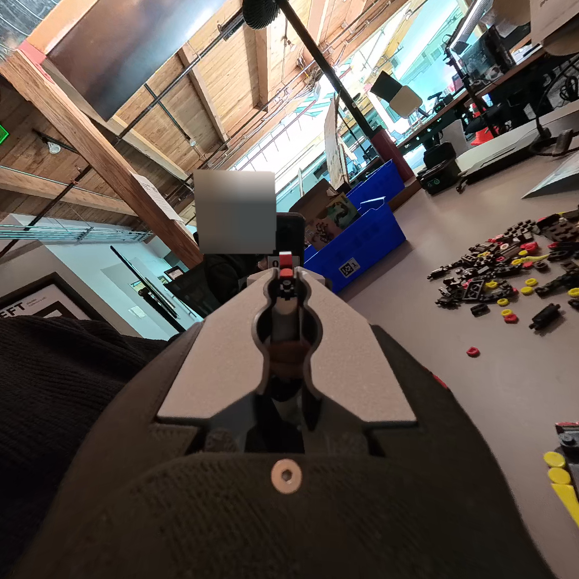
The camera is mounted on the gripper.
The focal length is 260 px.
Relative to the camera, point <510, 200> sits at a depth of 0.395 m.
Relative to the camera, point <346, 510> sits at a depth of 0.044 m.
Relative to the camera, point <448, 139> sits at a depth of 3.054 m.
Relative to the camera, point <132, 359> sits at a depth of 0.335 m.
